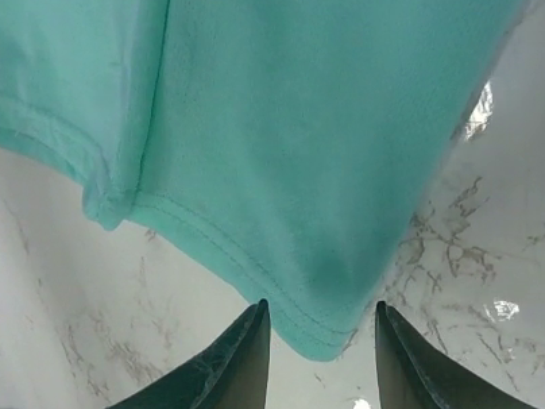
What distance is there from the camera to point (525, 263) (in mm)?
135

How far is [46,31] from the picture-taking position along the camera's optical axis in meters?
0.216

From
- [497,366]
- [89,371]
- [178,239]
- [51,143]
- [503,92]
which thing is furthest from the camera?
[89,371]

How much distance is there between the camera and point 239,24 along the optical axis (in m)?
0.160

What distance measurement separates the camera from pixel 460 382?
0.279 ft

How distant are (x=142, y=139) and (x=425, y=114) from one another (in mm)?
106

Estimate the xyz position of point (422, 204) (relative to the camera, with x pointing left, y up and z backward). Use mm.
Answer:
(-43, 0, -147)

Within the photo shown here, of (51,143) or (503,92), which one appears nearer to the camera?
(503,92)

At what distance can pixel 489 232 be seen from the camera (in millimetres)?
138

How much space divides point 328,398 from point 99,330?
129 mm

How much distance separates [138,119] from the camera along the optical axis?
193 millimetres

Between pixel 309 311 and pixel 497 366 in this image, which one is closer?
pixel 497 366

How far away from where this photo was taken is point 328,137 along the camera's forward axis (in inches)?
6.06

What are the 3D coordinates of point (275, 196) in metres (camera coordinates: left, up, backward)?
(-0.001, 0.002, -0.171)

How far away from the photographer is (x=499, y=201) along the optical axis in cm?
13.4

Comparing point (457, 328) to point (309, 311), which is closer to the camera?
point (457, 328)

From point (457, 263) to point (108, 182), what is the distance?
136 millimetres

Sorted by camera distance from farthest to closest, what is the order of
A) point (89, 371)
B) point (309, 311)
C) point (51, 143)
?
point (89, 371) → point (51, 143) → point (309, 311)

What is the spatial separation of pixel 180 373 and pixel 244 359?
1.3cm

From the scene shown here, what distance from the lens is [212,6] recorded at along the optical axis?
6.45 inches

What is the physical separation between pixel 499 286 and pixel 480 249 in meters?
0.012

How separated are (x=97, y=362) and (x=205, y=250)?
0.118 metres

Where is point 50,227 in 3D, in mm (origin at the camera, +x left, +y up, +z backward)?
(104, -11, -260)
